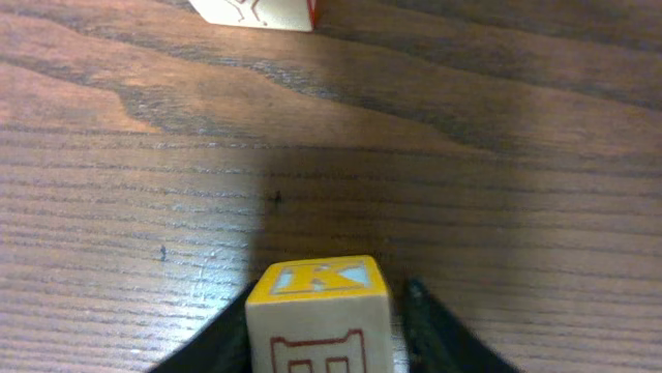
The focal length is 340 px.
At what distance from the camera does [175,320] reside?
10.2 centimetres

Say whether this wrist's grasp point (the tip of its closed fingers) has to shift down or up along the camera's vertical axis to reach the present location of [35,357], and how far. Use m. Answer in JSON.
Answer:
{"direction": "down", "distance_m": 0.019}

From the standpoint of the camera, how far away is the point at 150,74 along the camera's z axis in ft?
0.33

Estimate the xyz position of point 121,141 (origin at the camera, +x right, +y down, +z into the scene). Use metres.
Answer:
(-0.062, -0.013, 0.101)

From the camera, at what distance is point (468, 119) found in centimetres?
9.8

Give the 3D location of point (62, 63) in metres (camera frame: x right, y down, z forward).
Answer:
(-0.080, -0.037, 0.100)

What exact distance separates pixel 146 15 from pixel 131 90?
0.02 m

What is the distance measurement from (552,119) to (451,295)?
0.06 m

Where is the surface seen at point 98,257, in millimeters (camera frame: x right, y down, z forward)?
(-70, 22, 102)

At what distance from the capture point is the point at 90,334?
103 millimetres

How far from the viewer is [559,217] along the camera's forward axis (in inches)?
3.90

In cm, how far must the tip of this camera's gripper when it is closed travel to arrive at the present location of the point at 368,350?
2.5

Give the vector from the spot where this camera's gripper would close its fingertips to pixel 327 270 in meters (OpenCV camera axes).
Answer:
(0.000, -0.013, -0.007)

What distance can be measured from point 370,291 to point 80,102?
101 millimetres

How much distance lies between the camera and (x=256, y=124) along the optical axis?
10.1 centimetres

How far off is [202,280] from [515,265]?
0.09 metres

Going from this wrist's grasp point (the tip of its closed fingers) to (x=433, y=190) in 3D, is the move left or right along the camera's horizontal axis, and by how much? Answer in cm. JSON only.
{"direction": "right", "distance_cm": 3.1}

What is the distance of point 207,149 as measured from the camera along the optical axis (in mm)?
101

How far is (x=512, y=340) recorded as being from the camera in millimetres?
100

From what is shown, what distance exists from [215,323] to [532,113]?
0.10 metres

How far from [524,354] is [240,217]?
95mm

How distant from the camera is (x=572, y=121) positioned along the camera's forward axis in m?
0.10
